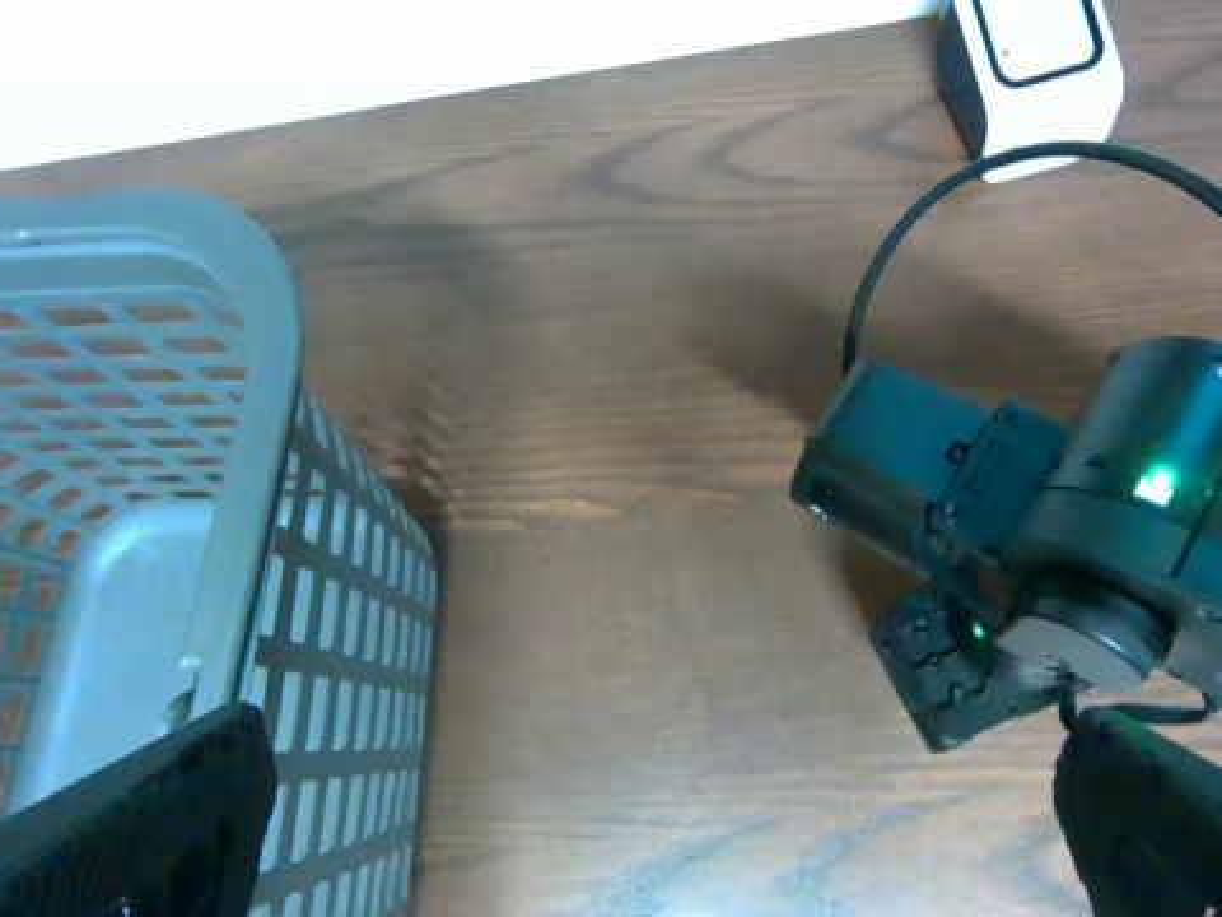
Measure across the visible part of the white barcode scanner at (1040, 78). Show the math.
True span: about 11.0 cm
Edges: (940, 78), (1121, 78)
Span in pixels = 1121 - 940 = 181 px
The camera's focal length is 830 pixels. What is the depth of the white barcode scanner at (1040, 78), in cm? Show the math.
Depth = focal length * true span / span in pixels = 830 * 11.0 / 181 = 50.4 cm
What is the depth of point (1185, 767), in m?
0.076
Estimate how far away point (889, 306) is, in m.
0.539
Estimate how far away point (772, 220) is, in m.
0.569
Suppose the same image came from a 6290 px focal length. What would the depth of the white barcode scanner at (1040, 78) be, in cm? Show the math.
Depth = focal length * true span / span in pixels = 6290 * 11.0 / 181 = 382.3 cm
